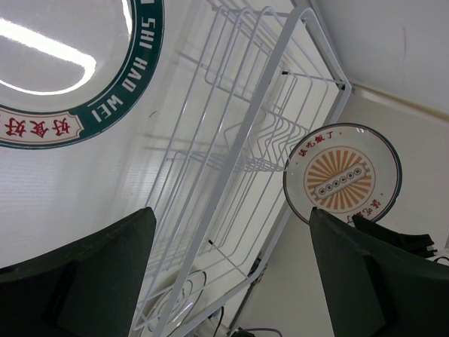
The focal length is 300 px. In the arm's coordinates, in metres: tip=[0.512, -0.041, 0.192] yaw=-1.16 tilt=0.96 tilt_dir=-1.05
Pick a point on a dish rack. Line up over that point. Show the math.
Dish rack: at (264, 90)
Where the gripper would land: (46, 108)
Error right in the picture ≈ 0.130 m
Error up in the picture ≈ -0.010 m, ignoring height (the point only appears above the landing spot because of the viewpoint)
Picture right, in the arm's axes = (cos(yaw), sin(yaw)) = (cos(-1.16), sin(-1.16)) = (0.399, -0.917)
Picture up, in the arm's axes = (-sin(yaw), cos(yaw)) = (0.917, 0.399)
Move = error right * picture right + error up * picture up = 0.130 * (0.399, -0.917) + (-0.010) * (0.917, 0.399) = (0.043, -0.123) m
Goal = tip + move = (0.512, -0.041) + (0.043, -0.123) = (0.555, -0.164) m
Distance to move = sqrt(0.043^2 + (-0.123)^2) = 0.130 m
Lined up before the move (within 0.02 m)? 0.130 >= 0.02, so no
